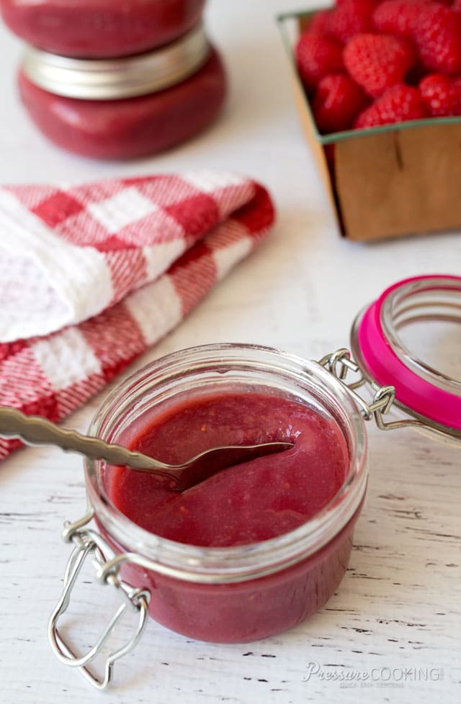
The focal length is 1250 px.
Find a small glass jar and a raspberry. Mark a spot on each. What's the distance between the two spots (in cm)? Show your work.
Small glass jar: at (239, 569), depth ≈ 30.7 cm
Raspberry: at (392, 107), depth ≈ 45.2 cm
Difference in the image plane ≈ 15.3 cm
Depth difference = 45.2 - 30.7 = 14.5 cm
Total distance = √(difference in the image plane² + depth difference²) = √(15.3² + 14.5²) = 21.1 cm
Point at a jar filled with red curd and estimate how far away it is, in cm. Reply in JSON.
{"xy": [241, 509], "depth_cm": 32.8}
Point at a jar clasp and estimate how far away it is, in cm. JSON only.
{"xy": [112, 578], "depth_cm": 31.2}
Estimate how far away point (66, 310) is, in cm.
41.9
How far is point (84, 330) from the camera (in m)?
0.422
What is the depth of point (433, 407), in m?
0.359
